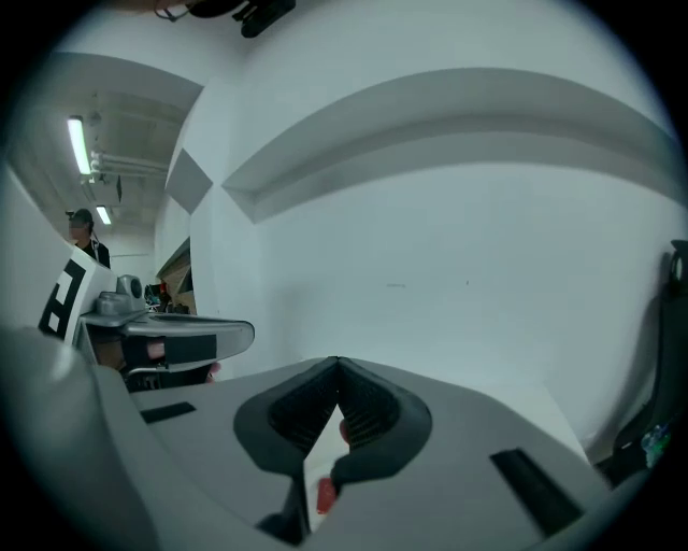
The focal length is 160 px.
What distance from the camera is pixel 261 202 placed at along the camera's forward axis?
2.053ft

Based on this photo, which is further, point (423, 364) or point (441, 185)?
point (423, 364)

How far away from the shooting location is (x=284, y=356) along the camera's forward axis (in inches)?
24.66

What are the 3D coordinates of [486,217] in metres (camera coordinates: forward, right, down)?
(0.291, 0.329, -0.133)

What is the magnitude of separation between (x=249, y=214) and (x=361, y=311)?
24.83 inches

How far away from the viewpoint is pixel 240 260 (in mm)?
610

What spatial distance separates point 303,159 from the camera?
488mm

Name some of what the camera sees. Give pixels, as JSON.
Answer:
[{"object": "meat", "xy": [326, 495]}]

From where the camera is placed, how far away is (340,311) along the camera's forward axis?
0.484 meters

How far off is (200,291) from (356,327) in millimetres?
732

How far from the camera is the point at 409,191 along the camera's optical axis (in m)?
0.368

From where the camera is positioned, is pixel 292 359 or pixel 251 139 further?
pixel 292 359

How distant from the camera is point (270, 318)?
64.5 cm

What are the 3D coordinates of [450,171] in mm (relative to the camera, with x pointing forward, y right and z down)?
(314, 262, -254)

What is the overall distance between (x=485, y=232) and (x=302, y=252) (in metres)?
0.521

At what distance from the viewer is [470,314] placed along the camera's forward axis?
323mm

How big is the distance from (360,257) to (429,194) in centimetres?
24.1

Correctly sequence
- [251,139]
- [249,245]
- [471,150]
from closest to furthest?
[471,150]
[251,139]
[249,245]
